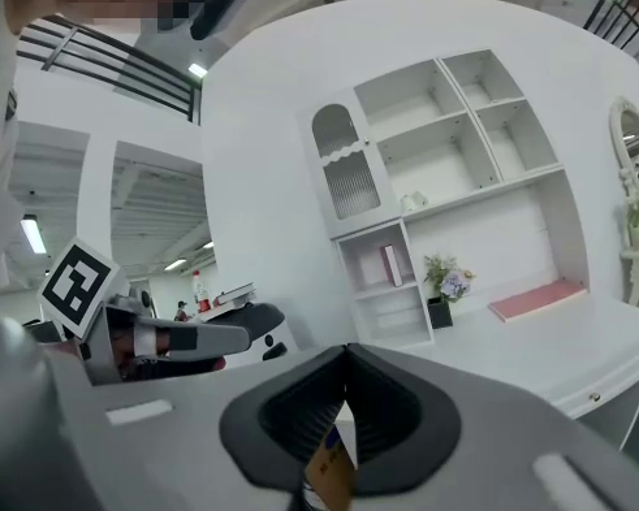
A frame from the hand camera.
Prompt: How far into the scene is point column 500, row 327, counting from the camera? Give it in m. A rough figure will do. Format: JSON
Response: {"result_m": 0.52}

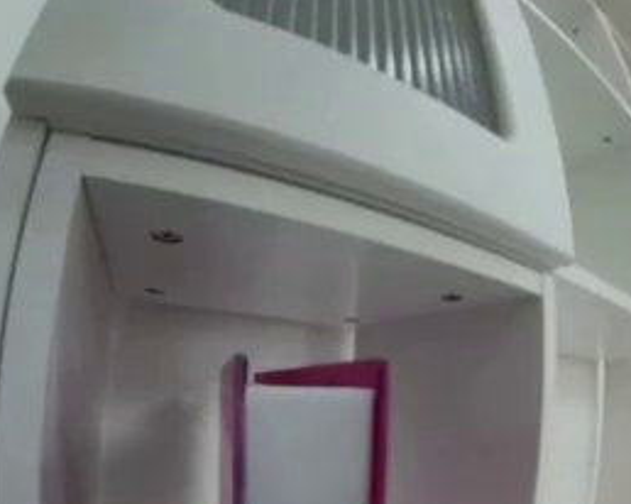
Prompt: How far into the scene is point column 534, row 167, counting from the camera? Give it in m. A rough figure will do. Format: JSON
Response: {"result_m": 0.22}

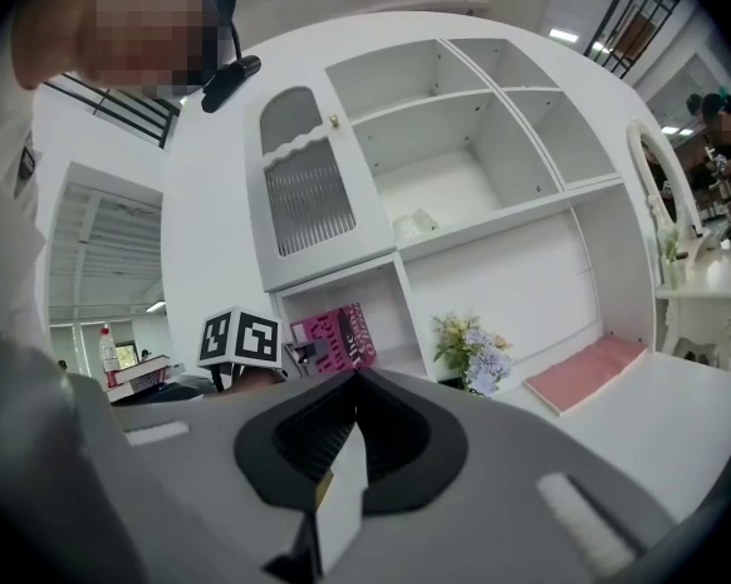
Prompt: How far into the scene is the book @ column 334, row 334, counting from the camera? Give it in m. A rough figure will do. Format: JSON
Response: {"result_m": 0.39}

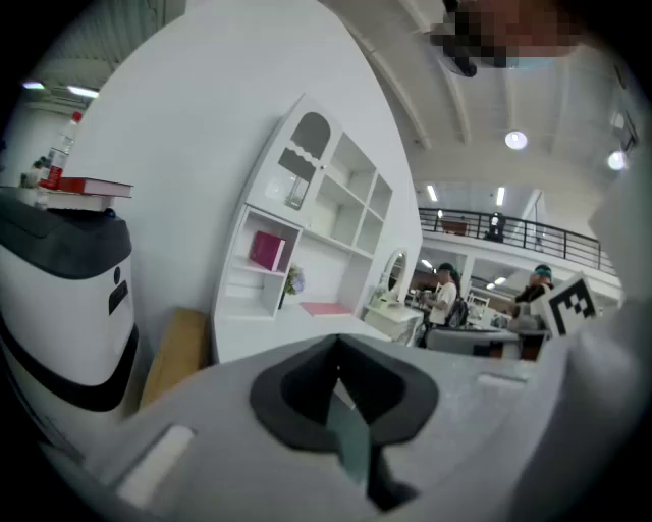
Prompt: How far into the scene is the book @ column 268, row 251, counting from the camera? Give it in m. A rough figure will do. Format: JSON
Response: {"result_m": 0.73}

